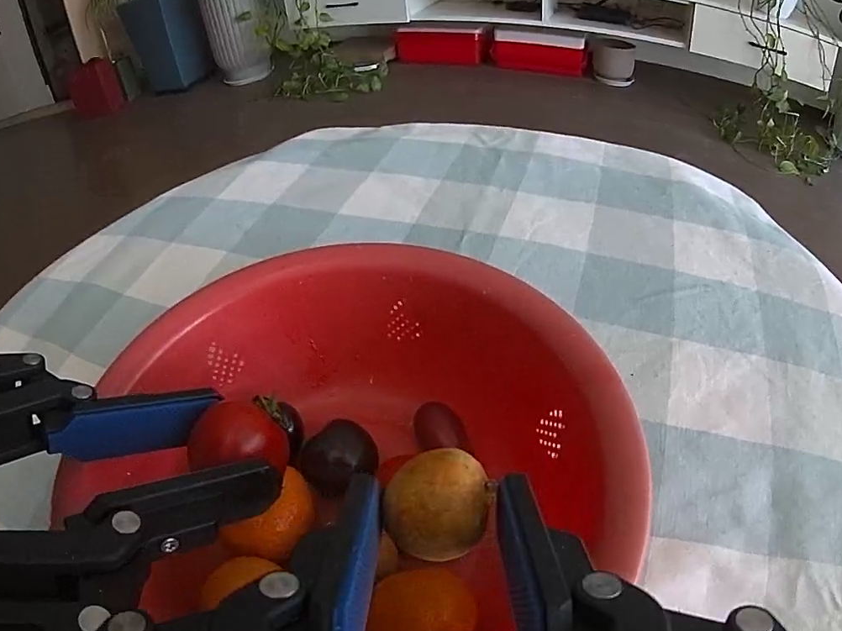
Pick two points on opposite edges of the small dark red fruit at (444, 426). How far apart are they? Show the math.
Physical size ≈ 2.0 cm
Edge pixels: (413, 426), (464, 426)
Apparent size = 464 - 413 = 51 px
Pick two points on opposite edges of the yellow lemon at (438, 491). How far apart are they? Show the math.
Physical size ≈ 2.7 cm
Edge pixels: (438, 449), (438, 562)
Apparent size = 562 - 449 = 113 px
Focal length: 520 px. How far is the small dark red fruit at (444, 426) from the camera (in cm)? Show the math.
Distance from the camera = focal length · physical size / apparent size = 520 · 2.0 / 51 = 20.4 cm
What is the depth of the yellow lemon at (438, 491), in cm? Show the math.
Distance from the camera = focal length · physical size / apparent size = 520 · 2.7 / 113 = 12.4 cm
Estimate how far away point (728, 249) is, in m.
0.284
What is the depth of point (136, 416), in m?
0.135
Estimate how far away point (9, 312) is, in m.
0.294
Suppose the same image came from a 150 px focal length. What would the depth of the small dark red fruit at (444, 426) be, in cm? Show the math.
Distance from the camera = focal length · physical size / apparent size = 150 · 2.0 / 51 = 5.9 cm
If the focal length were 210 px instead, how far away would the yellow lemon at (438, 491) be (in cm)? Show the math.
Distance from the camera = focal length · physical size / apparent size = 210 · 2.7 / 113 = 5.0 cm
